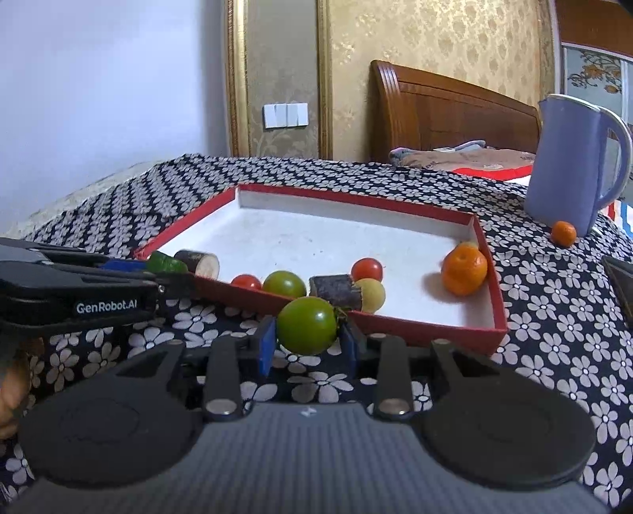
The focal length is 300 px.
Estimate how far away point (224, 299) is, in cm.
23.0
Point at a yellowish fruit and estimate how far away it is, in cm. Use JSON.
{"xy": [372, 291], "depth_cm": 21.6}
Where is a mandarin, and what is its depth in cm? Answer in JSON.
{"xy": [465, 266], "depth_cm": 22.6}
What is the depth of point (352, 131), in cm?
122.0
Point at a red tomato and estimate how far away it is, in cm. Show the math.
Pixel: (366, 268)
Endpoints: (351, 269), (382, 269)
Span in pixels = 382 - 351 = 31 px
Actual span ≈ 2.6 cm
Depth = focal length × actual span / span in pixels = 300 × 2.6 / 31 = 25.2 cm
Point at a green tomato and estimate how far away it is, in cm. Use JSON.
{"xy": [306, 324], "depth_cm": 13.1}
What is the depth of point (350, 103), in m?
1.162
